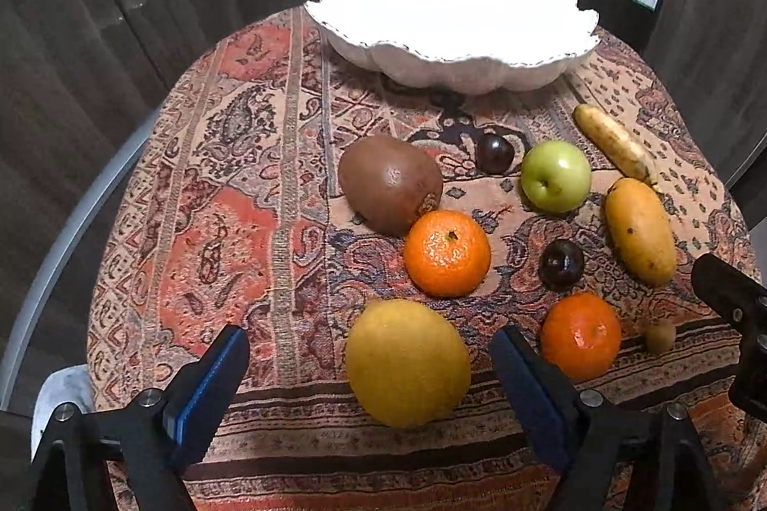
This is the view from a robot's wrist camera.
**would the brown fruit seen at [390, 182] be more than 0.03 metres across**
Yes

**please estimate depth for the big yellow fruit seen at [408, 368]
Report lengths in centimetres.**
12.9

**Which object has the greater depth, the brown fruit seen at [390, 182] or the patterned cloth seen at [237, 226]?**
patterned cloth

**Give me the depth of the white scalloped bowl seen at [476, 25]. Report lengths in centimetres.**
31.6

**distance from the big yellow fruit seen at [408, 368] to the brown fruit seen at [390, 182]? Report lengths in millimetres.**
96

